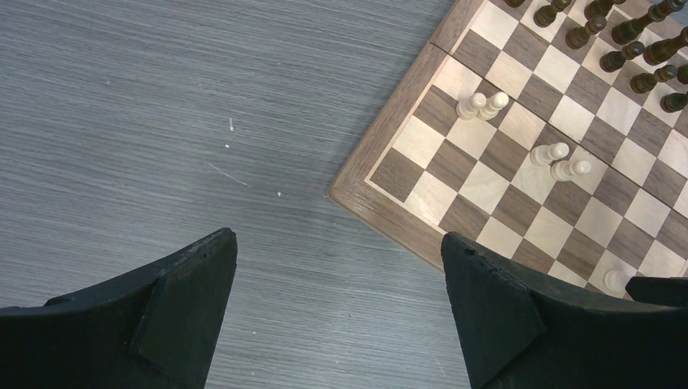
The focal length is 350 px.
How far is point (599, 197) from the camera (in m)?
0.273
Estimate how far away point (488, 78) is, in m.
0.273
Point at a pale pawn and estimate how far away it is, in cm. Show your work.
Position in the image: (471, 104)
Edge pixels: (457, 114), (486, 99)
Span in the image = sqrt((486 - 457)^2 + (114 - 99)^2) = 33 px
True span: about 2.5 cm
Distance = focal length * true span / span in the image = 350 * 2.5 / 33 = 26.5 cm
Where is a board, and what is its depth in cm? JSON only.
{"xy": [438, 176], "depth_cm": 26.4}
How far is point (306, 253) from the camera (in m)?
0.275
